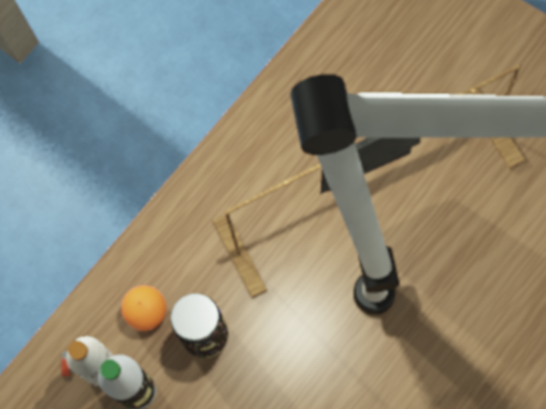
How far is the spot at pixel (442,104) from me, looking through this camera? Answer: 0.92 meters
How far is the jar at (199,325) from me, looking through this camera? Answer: 1.43 meters
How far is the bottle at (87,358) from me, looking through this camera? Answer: 1.41 meters
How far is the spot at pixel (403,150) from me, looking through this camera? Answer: 1.51 meters
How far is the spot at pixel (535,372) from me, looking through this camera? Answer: 1.51 meters
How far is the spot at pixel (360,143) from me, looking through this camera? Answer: 1.42 meters
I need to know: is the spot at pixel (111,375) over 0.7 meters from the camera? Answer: yes
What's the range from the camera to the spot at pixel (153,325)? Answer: 1.53 meters
